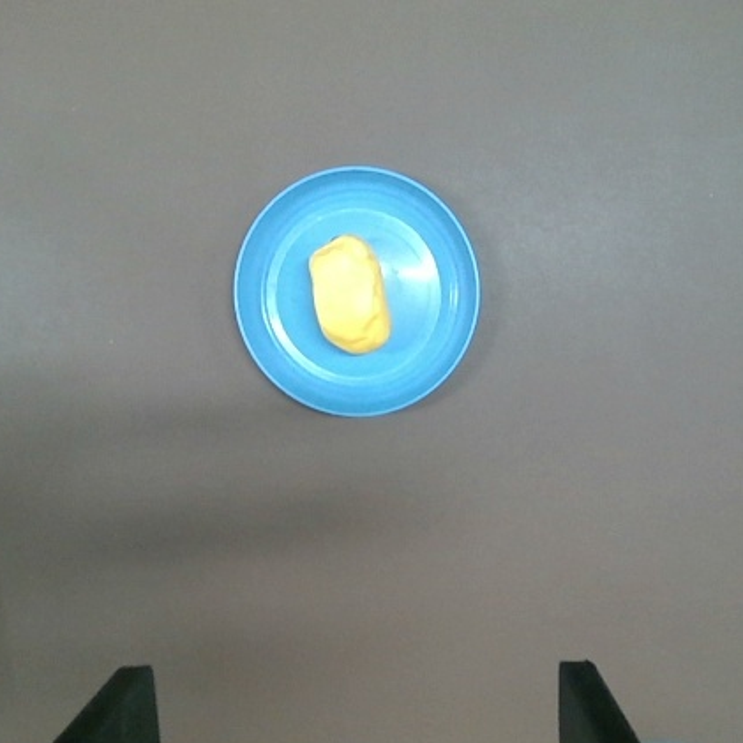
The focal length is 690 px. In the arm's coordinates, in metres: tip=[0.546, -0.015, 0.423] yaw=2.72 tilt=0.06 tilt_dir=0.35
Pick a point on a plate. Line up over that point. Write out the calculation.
Plate: pixel (431, 283)
Spot straight below the gripper: (406, 418)
Error right in the picture: about 0.022 m
Error up in the picture: about 0.112 m
Picture right, in the arm's axes = (cos(yaw), sin(yaw)) = (cos(2.72), sin(2.72)) = (-0.912, 0.409)
Picture up, in the arm's axes = (-sin(yaw), cos(yaw)) = (-0.409, -0.912)
Move = error right * picture right + error up * picture up = 0.022 * (-0.912, 0.409) + 0.112 * (-0.409, -0.912) = (-0.066, -0.093) m
Target = tip + move = (0.546, -0.015) + (-0.066, -0.093) = (0.480, -0.108) m
Distance to move = sqrt((-0.066)^2 + (-0.093)^2) = 0.114 m
Lined up already (within 0.02 m)? 0.114 >= 0.02, so no
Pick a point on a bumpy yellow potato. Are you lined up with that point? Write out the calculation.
Bumpy yellow potato: pixel (350, 299)
Spot straight below the gripper: (406, 418)
Error right in the picture: about -0.040 m
Error up in the picture: about 0.099 m
Picture right, in the arm's axes = (cos(yaw), sin(yaw)) = (cos(2.72), sin(2.72)) = (-0.912, 0.409)
Picture up, in the arm's axes = (-sin(yaw), cos(yaw)) = (-0.409, -0.912)
Move = error right * picture right + error up * picture up = -0.040 * (-0.912, 0.409) + 0.099 * (-0.409, -0.912) = (-0.004, -0.107) m
Target = tip + move = (0.546, -0.015) + (-0.004, -0.107) = (0.542, -0.122) m
Distance to move = sqrt((-0.004)^2 + (-0.107)^2) = 0.107 m
Lined up (within 0.02 m)? 0.107 >= 0.02, so no
